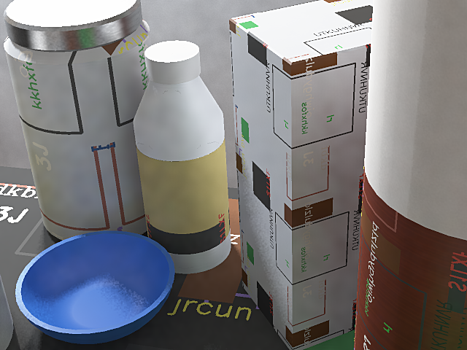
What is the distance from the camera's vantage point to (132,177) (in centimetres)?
46.6

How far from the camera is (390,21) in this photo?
218 mm

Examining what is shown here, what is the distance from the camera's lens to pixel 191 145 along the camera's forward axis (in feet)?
1.364

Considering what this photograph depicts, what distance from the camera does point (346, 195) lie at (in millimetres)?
362

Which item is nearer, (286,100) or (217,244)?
(286,100)

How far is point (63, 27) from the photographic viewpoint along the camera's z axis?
40.8 cm

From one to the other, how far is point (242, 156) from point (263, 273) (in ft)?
0.218

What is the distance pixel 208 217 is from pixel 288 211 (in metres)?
0.099

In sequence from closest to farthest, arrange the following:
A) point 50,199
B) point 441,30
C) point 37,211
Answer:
point 441,30, point 50,199, point 37,211

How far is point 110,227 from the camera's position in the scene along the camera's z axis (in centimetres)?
47.6

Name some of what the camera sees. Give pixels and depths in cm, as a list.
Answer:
- jar [81,109]: 43.0 cm
- bottle [182,160]: 41.9 cm

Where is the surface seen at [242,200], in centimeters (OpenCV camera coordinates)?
(0.5, 1.4, 40.9)

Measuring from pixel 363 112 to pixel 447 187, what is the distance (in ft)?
0.404

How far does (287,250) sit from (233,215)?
0.146 metres

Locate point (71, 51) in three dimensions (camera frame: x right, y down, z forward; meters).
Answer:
(-0.090, -0.068, 0.416)

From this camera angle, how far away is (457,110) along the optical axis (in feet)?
0.686

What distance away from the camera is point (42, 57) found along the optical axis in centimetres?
41.7

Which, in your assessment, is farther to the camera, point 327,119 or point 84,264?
point 84,264
